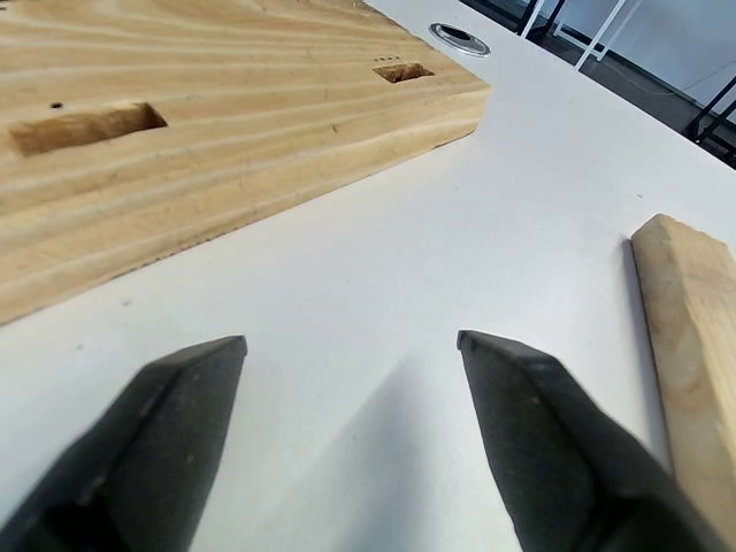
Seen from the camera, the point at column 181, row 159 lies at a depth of 0.113 m.
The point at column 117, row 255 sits 0.111 m from the camera.
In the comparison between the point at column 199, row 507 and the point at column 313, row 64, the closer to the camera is the point at column 199, row 507.
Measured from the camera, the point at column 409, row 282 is 0.147 m away.
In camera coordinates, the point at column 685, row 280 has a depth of 0.162 m.
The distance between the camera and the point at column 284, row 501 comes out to 0.092 m.
